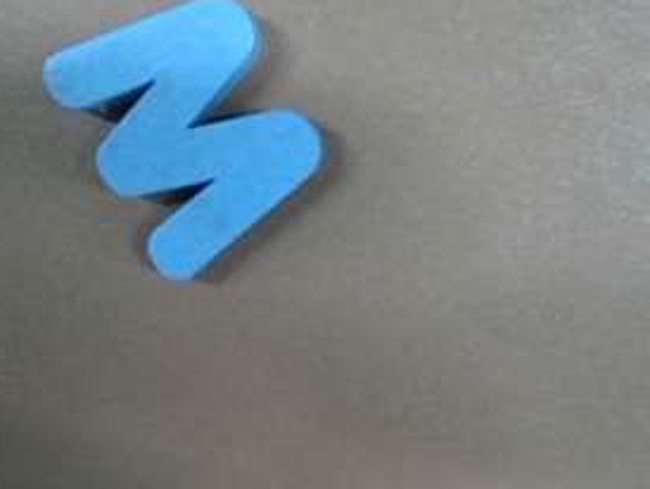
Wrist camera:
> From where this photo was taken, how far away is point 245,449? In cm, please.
15.1 centimetres
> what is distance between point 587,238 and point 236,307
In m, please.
0.058 metres
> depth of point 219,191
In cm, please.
13.9 centimetres
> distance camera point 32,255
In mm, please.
150 millimetres
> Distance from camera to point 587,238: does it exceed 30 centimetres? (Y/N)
N
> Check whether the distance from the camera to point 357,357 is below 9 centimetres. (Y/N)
N
